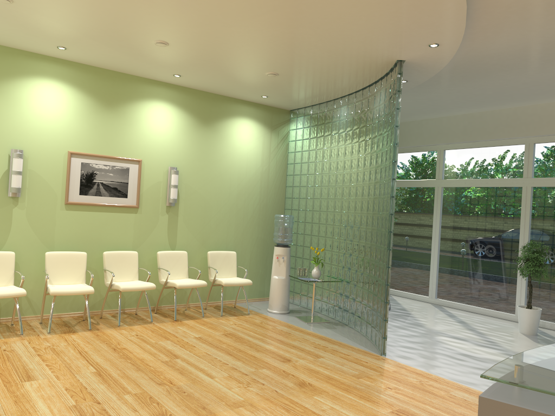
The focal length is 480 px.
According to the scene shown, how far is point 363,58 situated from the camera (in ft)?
17.9

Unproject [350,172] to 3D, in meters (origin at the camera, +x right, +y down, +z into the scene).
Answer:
(1.06, -0.51, 6.95)

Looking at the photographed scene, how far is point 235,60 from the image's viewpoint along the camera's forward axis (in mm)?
5813

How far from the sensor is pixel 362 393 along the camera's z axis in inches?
167

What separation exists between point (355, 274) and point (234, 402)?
3.18 m

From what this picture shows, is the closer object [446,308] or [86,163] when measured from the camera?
[86,163]

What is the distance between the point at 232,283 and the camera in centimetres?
697

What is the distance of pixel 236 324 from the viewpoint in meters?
6.50

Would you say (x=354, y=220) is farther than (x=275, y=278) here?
No

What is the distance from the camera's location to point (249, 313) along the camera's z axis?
716 cm

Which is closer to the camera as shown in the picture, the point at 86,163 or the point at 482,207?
the point at 86,163

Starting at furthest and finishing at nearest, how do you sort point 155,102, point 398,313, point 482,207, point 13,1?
point 482,207 > point 398,313 > point 155,102 > point 13,1

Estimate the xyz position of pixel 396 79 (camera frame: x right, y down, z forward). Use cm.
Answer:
(136, -148, 551)

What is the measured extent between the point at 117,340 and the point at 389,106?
4.18m

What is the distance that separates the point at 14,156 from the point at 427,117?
6.95m

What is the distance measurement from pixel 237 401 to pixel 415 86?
4.66 metres

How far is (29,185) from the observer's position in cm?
601

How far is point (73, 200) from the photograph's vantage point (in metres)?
6.34

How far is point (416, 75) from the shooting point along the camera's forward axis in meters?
5.98

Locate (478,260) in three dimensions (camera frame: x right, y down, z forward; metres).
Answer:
(3.51, 0.91, 8.39)

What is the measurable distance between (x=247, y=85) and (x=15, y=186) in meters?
3.32

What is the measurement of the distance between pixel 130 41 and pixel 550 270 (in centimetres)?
684

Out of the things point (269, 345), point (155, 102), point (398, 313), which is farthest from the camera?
point (398, 313)
